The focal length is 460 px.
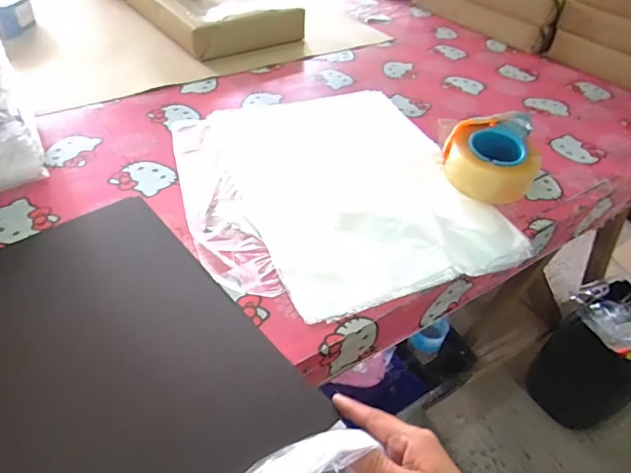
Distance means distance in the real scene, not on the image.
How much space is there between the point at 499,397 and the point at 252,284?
1088 millimetres

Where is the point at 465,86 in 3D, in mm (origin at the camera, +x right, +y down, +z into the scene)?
(296, -298, 907)

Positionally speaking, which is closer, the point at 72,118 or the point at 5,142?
the point at 5,142

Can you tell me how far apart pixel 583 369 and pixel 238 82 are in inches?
47.36

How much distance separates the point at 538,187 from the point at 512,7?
606 millimetres

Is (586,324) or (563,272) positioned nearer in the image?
(586,324)

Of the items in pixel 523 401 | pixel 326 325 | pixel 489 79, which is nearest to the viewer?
pixel 326 325

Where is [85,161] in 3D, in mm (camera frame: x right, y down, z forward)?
(-329, -106, 648)

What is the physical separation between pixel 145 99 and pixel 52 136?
0.167 metres

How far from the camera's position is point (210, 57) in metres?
0.890

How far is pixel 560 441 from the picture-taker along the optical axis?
126.5cm

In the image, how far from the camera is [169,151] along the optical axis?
0.682 m

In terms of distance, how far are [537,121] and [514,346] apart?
2.206ft

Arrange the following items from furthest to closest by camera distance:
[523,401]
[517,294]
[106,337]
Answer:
1. [523,401]
2. [517,294]
3. [106,337]

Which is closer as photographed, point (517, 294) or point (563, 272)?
point (517, 294)

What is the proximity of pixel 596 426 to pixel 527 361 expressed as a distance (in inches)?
10.76

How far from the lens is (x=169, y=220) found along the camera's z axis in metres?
0.574

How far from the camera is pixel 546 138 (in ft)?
2.543

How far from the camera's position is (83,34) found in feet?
3.107

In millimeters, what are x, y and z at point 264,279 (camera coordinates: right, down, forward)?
(-59, 48, 515)

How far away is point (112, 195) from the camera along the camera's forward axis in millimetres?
604

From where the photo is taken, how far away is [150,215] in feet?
1.780

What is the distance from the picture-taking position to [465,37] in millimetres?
1109
